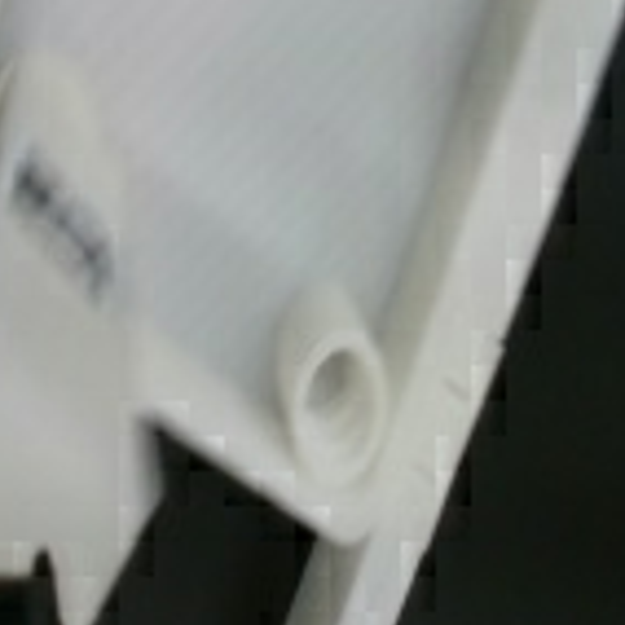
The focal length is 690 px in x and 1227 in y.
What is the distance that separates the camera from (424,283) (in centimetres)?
24.1

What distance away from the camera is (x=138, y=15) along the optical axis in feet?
0.695

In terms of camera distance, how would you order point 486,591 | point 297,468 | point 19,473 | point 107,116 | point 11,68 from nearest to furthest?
point 19,473 → point 11,68 → point 107,116 → point 297,468 → point 486,591

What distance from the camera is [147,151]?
8.73 inches

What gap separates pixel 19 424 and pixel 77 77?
0.108 metres

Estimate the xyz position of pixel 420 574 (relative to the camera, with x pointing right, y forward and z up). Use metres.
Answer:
(0.045, 0.295, -0.062)

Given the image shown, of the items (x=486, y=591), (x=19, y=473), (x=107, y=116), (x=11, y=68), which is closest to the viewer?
(x=19, y=473)

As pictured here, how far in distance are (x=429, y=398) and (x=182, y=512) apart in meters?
0.093

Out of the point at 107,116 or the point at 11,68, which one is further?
the point at 107,116

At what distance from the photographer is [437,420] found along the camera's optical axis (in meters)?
0.244

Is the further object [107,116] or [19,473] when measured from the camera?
[107,116]

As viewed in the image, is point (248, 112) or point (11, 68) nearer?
point (11, 68)

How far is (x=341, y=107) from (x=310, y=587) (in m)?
0.107

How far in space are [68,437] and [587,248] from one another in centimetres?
22.2

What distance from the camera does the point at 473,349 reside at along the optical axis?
0.242 meters

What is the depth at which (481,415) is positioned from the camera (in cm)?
28.5

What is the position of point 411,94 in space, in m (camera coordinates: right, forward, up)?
(0.035, 0.241, 0.043)

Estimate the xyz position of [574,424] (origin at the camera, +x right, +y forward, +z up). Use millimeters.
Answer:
(111, 300, -27)

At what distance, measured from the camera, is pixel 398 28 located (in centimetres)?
23.4

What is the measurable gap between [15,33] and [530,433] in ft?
0.703

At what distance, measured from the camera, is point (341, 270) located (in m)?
0.249

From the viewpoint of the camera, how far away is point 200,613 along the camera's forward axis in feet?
0.888

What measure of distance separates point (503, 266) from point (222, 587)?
12.6 centimetres
